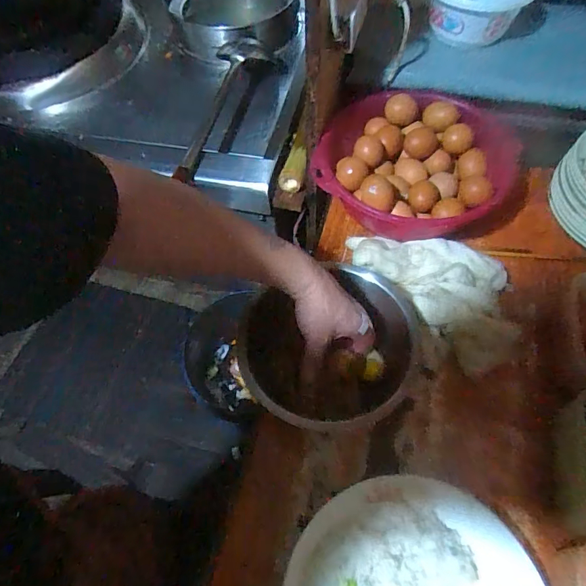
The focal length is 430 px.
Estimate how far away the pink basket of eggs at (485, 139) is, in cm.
63.1
